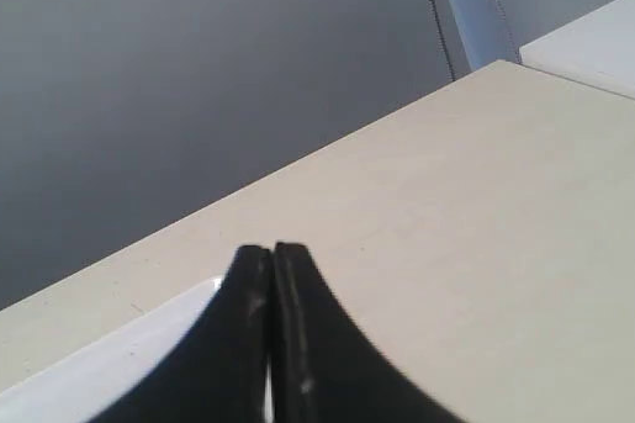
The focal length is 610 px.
<question>Is the fingertip distance to the white tray located at (95, 379) shorter than 0.3 meters? Answer yes or no.</question>
<answer>no</answer>
